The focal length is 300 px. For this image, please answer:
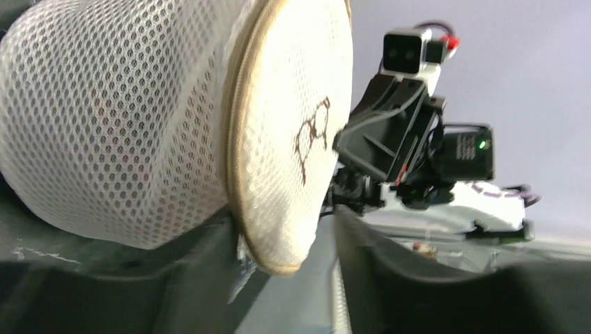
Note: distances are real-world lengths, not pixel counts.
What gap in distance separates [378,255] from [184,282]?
4.8 centimetres

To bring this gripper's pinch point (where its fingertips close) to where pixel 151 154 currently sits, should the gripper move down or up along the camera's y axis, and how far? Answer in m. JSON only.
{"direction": "up", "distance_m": 0.025}

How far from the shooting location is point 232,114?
0.112 m

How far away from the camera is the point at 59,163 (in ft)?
0.461

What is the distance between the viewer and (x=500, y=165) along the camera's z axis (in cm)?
70.7

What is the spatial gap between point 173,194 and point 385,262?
0.352 feet

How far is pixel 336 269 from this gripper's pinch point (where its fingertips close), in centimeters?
73.8

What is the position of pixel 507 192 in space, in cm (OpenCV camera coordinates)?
(35.6, 3.7, 48.9)

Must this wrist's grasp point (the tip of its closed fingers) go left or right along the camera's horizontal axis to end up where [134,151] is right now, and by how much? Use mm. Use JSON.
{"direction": "left", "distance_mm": 73}

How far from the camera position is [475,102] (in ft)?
2.203

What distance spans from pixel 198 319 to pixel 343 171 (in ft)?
1.557

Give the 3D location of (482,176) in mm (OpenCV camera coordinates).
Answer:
(213, 7, 331)

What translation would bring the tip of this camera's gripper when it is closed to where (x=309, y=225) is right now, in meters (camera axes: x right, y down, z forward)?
(0.014, 0.016, 0.033)

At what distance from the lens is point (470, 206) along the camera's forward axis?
454 millimetres

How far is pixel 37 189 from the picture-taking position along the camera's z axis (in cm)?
15.1

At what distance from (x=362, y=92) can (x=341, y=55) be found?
578mm

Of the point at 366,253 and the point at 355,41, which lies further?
the point at 355,41

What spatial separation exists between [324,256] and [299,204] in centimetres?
63.1

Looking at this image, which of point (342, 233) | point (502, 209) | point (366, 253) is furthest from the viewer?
point (502, 209)

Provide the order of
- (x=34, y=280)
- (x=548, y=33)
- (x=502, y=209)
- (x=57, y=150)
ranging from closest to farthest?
(x=34, y=280) → (x=57, y=150) → (x=502, y=209) → (x=548, y=33)

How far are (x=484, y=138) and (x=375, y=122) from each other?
149 millimetres

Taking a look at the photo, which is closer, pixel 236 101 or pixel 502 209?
pixel 236 101

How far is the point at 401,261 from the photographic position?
73 mm

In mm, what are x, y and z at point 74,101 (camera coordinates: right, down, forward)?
(-97, -31, 134)

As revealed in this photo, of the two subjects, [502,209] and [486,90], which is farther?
[486,90]

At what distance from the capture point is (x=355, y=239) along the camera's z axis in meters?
0.094

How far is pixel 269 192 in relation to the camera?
0.448ft
